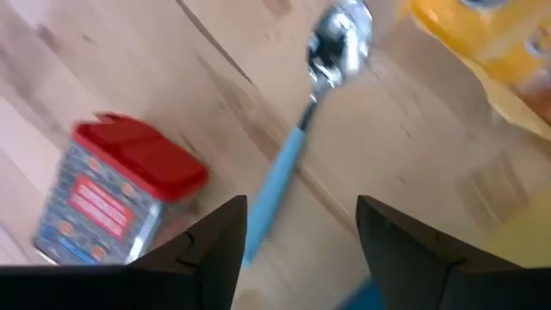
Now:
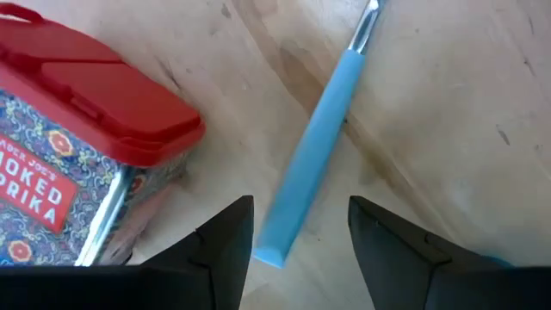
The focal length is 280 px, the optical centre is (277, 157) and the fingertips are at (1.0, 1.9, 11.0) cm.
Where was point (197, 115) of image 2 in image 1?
[204, 168]
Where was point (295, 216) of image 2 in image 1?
[262, 227]
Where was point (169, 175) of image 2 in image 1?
[186, 207]
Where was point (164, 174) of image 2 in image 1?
[183, 206]
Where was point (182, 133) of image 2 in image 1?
[195, 181]
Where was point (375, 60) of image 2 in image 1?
[314, 133]
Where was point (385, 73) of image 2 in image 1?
[321, 141]
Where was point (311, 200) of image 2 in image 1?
[273, 217]
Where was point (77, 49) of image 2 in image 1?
[137, 133]
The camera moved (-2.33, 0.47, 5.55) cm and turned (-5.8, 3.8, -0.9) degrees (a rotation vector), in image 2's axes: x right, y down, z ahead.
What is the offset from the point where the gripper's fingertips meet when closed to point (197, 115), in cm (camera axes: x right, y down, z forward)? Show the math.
Same point in image 1: (204, 168)
Lens distortion: small
Corrected for the turn = (204, 168) rotated by (5.8, -3.8, 0.9) degrees = (184, 138)
Disparity in y = 138 - 115 = 23 px
Pixels from centre = 138 - 157 = -19 px
Depth = (focal length * move down - pixels from centre * move ahead) / disparity = (280 * 0.47 - (-19) * 5.55) / 23 = (131.6 - (-105.45)) / 23 = 237.05 / 23 = 10.3 cm
Right of the camera = (x - centre x) * depth / focal length = (197 - 277) * 10.3 / 280 = -2.9 cm
Down from the camera = (y - centre y) * depth / focal length = (115 - 157) * 10.3 / 280 = -1.5 cm
Offset = (right, down, depth) - fingertips = (-2.9, -1.5, 10.3) - (1.0, 1.9, 11.0) = (-3.9, -3.4, -0.7) cm
Between the fingers? no
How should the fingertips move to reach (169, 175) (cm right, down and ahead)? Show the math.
Same point in image 1: (186, 207)
Lens distortion: small
Corrected for the turn = (186, 207) rotated by (5.8, -3.8, 0.9) degrees = (166, 177)
Disparity in x = 166 - 169 = -3 px, too small to triangulate
Estimated depth ~ 9.9 cm
Right of the camera = (x - centre x) * depth / focal length = (169 - 277) * 9.9 / 280 = -3.8 cm
Down from the camera = (y - centre y) * depth / focal length = (175 - 157) * 9.9 / 280 = 0.6 cm
Offset = (right, down, depth) - fingertips = (-3.8, 0.6, 9.9) - (1.0, 1.9, 11.0) = (-4.8, -1.3, -1.1) cm
Between the fingers? maybe
